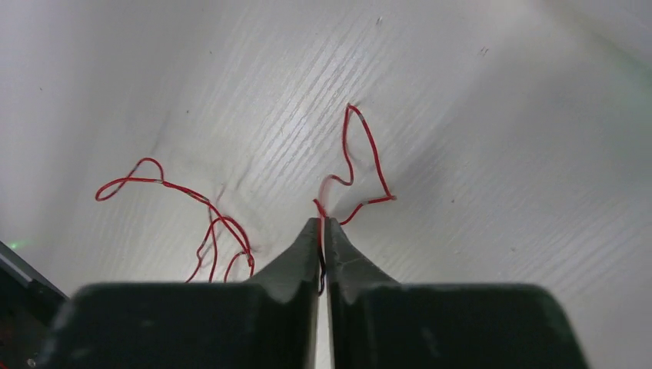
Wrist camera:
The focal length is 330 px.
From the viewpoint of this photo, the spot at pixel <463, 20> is 12.9 cm away.
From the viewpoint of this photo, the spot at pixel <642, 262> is 13.4 cm away.
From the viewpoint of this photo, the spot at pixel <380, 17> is 13.6 cm away.
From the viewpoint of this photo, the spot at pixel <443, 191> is 14.8 cm away.
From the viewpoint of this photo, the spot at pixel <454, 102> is 13.7 cm away.
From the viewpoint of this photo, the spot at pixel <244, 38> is 15.4 cm away.
